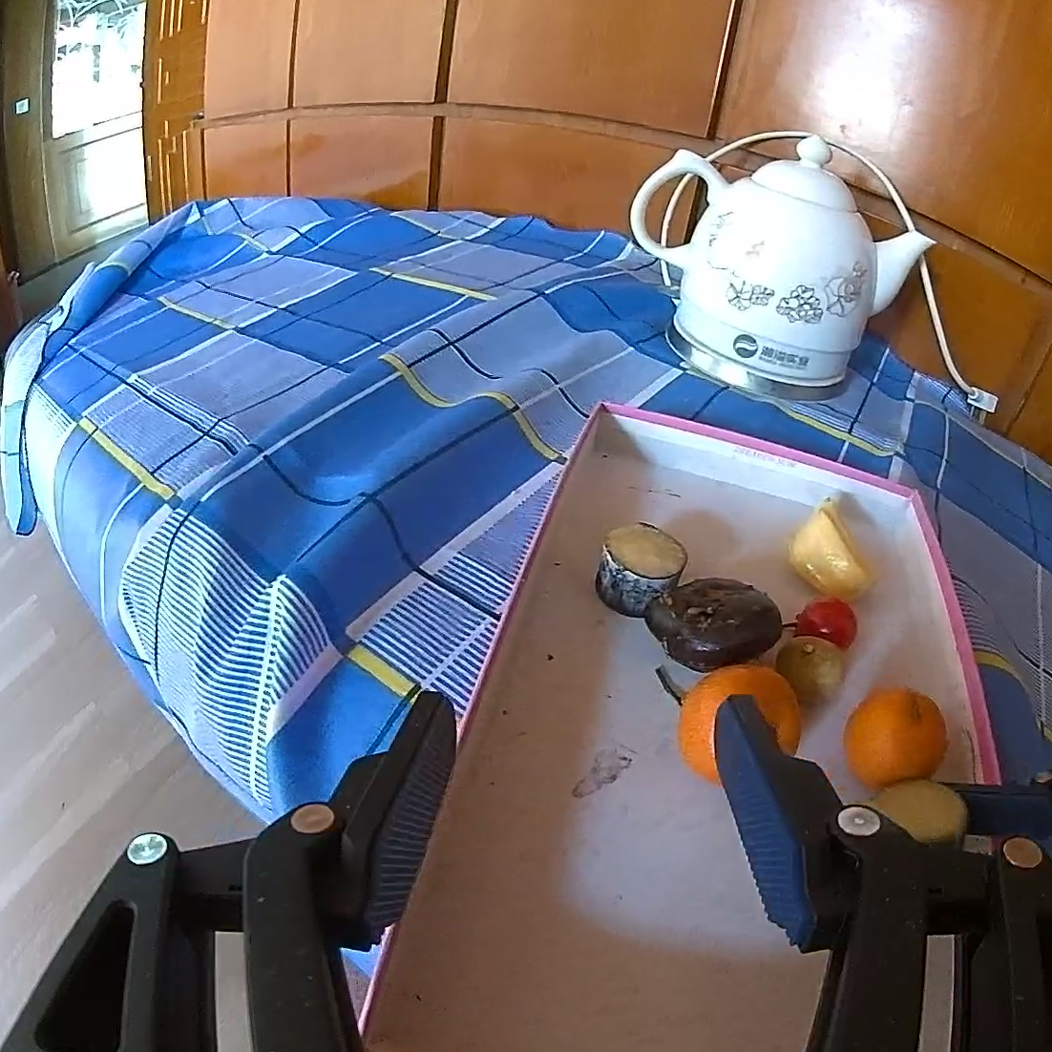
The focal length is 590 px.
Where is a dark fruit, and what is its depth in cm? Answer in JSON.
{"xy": [706, 623], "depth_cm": 20.1}
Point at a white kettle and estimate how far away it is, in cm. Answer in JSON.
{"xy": [786, 274], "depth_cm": 35.3}
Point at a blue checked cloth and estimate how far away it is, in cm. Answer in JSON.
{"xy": [287, 438], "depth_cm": 27.7}
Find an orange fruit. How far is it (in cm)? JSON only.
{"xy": [897, 730], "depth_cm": 17.3}
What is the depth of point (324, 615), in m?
0.20
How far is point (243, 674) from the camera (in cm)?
19.4
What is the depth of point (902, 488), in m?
0.29
